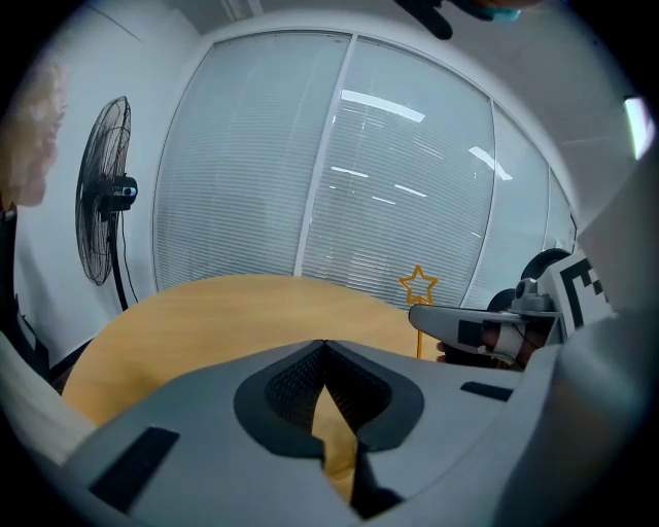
Checking: how far is the spot at (347, 235) from my camera right now? Roughly is fine.
Around 30 inches.
Tell me how far it is between the spot at (201, 220) and the spot at (289, 174). Roughly is fine.
Around 23 inches.
is the spot at (373, 291) more distant from the lens than the spot at (289, 174)
Yep.
Now find how far the spot at (289, 133) is from the spot at (221, 239). Roughly is fine.
Around 26 inches.
Please determine how far apart the spot at (274, 214) and the spot at (373, 291) are. Roughly is fine.
Around 26 inches.
Which one's nearer, the spot at (221, 239) or the spot at (289, 133)?
The spot at (289, 133).
Compute the depth of the spot at (274, 214) in camera coordinates. Roughly is fine.
Around 29 inches.
